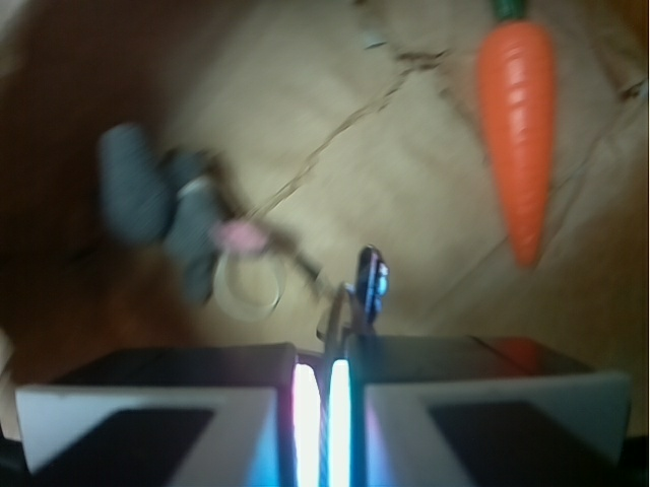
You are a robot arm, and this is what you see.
What's the range from the camera to the surface at x=126, y=338?
a: 4.1 centimetres
b: 17.9 centimetres
c: 8.6 centimetres
d: 2.0 centimetres
b
Between the surface at x=264, y=330 and the carrot at pixel x=518, y=133, what's the distance?
a: 14.3 centimetres
b: 20.2 centimetres
c: 10.2 centimetres
d: 7.2 centimetres
a
Range to the surface at x=436, y=74?
a: 30.4 centimetres
b: 14.9 centimetres
b
From where the camera stands, is the surface at x=215, y=92 or the surface at x=498, y=322 closer?
a: the surface at x=498, y=322
b: the surface at x=215, y=92
a
What's the camera depth reading for the carrot at pixel x=518, y=133?
a: 12.6 centimetres
b: 21.4 centimetres
a
Looking at this photo, what's the depth of the surface at x=264, y=330?
a: 17.1 centimetres
b: 36.2 centimetres
a
At what distance from the camera does the surface at x=75, y=307 appear?
a: 16.3 centimetres
b: 24.1 centimetres
a
